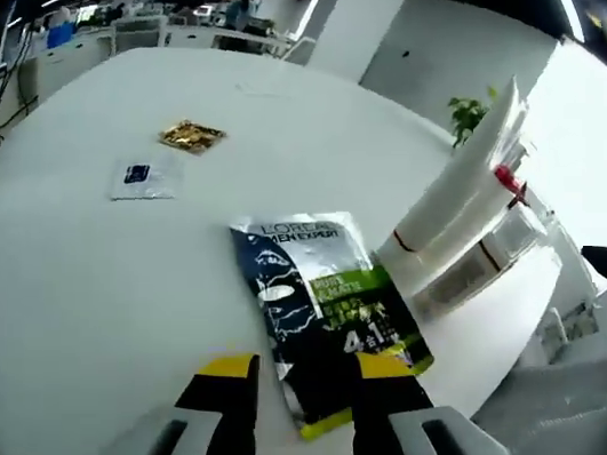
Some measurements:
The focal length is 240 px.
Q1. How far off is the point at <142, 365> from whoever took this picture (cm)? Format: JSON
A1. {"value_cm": 9}

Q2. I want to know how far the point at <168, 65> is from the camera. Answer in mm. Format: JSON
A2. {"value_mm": 446}

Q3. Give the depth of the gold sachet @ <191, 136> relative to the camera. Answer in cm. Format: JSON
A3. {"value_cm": 24}

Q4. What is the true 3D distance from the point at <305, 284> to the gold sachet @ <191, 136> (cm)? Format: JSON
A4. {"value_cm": 21}

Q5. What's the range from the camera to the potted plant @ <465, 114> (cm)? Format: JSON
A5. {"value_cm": 73}

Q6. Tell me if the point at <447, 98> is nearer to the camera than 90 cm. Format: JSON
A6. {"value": false}

